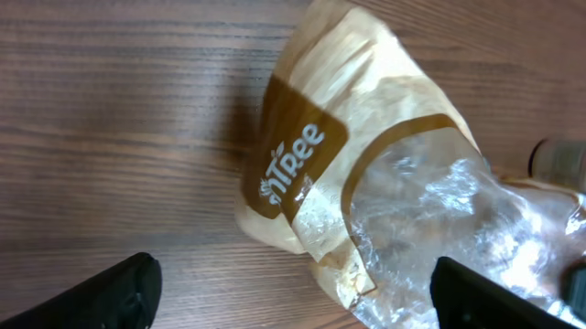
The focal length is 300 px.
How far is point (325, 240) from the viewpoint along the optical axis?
0.449ft

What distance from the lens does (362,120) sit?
129 mm

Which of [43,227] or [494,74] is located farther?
[494,74]

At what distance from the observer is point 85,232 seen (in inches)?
7.87

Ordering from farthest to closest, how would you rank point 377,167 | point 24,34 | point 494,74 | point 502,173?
point 502,173
point 494,74
point 24,34
point 377,167

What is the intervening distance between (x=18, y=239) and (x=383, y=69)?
23.8 centimetres

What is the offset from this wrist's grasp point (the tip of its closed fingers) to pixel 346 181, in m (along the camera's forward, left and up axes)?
(0.037, -0.024, 0.027)

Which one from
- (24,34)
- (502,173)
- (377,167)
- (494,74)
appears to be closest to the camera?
(377,167)

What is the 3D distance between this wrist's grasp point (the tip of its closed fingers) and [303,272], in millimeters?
190

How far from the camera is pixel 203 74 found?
213 millimetres

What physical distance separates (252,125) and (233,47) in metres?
0.059

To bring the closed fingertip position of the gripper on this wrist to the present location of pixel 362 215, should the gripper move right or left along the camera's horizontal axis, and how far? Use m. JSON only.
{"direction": "right", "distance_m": 0.032}

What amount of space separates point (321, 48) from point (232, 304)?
0.714 feet

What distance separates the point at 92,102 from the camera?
0.190 meters

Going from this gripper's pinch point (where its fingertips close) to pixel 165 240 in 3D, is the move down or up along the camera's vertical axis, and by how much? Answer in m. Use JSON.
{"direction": "down", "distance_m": 0.023}

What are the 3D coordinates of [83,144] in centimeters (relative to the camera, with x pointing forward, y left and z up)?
(19.2, 13.7, 1.3)

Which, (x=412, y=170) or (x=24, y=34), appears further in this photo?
(x=24, y=34)

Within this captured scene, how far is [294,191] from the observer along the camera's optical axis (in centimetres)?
13.3

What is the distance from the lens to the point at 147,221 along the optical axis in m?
0.214

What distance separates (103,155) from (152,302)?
0.139 meters

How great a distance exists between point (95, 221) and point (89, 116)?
0.071 meters

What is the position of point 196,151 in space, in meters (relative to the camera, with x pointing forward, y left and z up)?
(0.220, 0.072, 0.010)

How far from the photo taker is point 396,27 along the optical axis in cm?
27.0

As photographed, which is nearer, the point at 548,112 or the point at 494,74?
the point at 494,74

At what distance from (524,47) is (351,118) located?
0.344 metres

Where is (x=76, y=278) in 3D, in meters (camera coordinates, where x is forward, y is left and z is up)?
(0.202, 0.149, -0.078)

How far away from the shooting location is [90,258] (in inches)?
8.01
